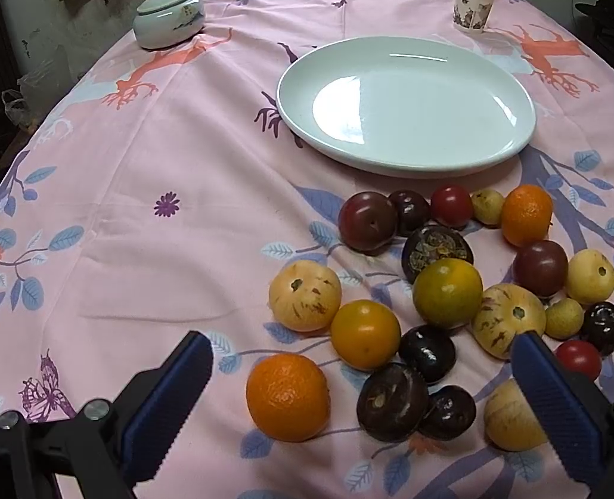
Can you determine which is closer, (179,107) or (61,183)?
(61,183)

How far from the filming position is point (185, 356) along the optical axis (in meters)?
0.099

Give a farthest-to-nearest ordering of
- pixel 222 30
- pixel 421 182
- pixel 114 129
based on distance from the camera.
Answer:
pixel 222 30
pixel 114 129
pixel 421 182

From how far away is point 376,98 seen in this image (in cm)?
35.4

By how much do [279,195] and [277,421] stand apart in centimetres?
17.7

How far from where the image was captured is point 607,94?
33.5 cm

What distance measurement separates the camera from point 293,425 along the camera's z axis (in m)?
0.162

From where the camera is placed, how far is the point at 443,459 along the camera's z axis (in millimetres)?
154

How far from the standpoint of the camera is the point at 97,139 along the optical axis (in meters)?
0.380

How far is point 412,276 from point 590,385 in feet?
0.517

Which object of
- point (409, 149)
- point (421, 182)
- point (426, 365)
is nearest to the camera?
point (426, 365)

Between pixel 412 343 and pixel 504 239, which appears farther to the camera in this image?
pixel 504 239

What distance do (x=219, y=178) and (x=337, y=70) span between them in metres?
0.192

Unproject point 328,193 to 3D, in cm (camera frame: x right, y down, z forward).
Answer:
(1.7, -4.4, 28.8)

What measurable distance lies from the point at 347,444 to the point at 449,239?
0.139 meters

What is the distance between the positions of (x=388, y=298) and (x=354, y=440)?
0.291 ft

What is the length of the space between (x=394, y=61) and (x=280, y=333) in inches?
13.56

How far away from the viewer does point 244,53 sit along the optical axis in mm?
466

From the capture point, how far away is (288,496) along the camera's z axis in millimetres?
152

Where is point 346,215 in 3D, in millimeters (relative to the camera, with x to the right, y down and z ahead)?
(25, -22, 236)

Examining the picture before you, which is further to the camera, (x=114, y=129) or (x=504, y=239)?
(x=114, y=129)

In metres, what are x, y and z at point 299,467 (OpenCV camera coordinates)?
(-0.007, 0.111, 0.163)

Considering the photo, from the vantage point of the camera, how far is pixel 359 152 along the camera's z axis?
30.5cm
